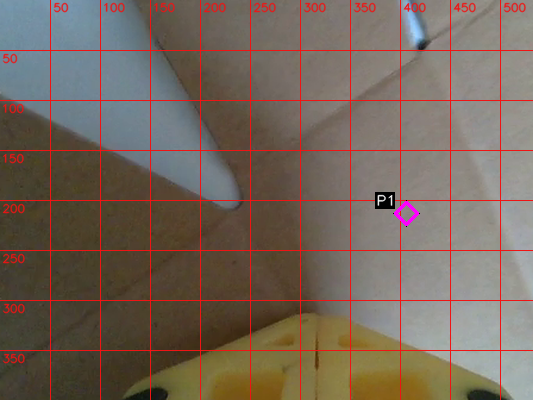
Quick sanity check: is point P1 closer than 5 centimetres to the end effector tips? yes
